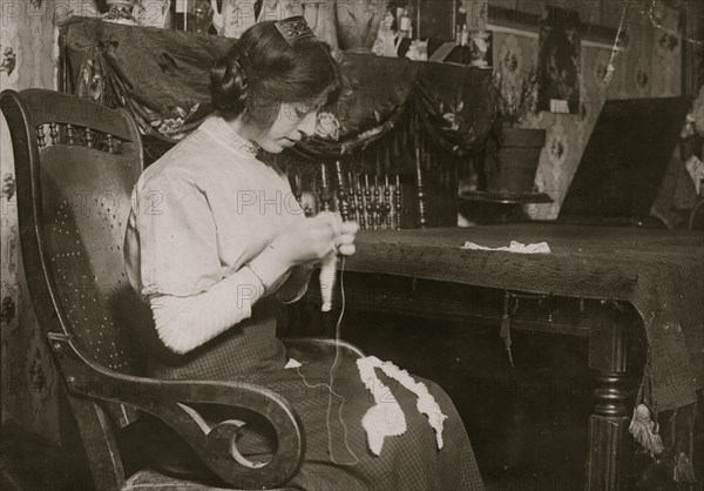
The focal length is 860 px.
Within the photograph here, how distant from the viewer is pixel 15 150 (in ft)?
5.34

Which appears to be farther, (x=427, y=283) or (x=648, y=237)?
(x=648, y=237)

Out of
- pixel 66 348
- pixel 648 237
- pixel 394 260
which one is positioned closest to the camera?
pixel 66 348

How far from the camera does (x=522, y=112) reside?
16.9ft

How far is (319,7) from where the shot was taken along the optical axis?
418 cm

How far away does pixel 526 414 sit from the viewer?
3.89 metres

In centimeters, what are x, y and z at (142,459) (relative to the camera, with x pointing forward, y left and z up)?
(170, 41, -42)

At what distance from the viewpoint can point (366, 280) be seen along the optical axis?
9.72 ft

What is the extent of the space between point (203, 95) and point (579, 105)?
10.8 ft

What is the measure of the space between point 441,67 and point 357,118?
2.23 feet

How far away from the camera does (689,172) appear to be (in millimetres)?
5867

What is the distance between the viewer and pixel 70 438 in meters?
3.32

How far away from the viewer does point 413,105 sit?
171 inches

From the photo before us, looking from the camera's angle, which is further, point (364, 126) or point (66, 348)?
point (364, 126)

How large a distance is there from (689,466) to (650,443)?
36 cm

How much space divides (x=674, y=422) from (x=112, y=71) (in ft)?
7.26

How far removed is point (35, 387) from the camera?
3.45m

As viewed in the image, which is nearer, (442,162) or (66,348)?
(66,348)

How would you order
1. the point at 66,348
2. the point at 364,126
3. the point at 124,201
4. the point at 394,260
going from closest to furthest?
the point at 66,348, the point at 124,201, the point at 394,260, the point at 364,126

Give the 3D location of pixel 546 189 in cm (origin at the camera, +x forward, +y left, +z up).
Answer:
(564, -127, 36)

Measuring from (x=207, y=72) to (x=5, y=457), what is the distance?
5.43ft

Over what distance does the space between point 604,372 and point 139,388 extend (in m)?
1.32

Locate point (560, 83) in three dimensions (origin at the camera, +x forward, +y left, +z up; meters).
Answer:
(5.68, -1.37, 1.06)
